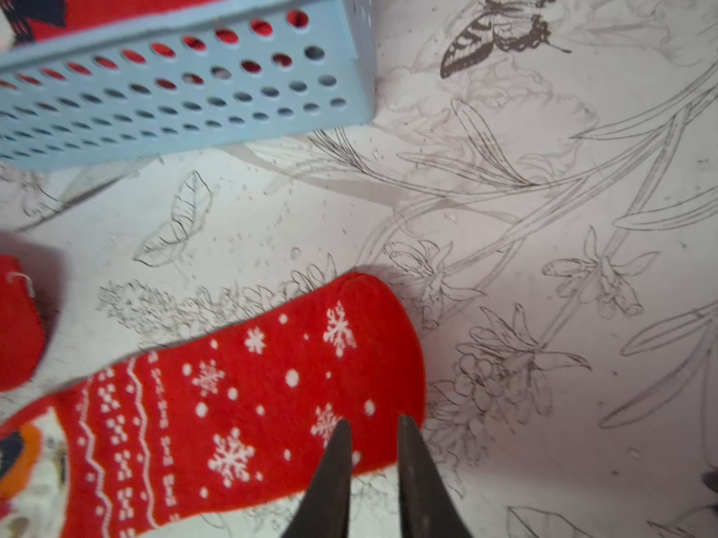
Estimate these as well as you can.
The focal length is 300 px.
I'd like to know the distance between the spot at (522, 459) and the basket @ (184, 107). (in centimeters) About 22.5 centimeters.
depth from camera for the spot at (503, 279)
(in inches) About 5.5 inches.
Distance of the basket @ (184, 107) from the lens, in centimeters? Estimated at 16.1 centimeters.
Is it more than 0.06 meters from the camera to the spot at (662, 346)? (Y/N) Y
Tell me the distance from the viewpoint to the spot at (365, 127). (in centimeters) The spot at (365, 127) sits about 17.6 centimeters away.
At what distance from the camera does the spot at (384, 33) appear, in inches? The depth is 7.3 inches.
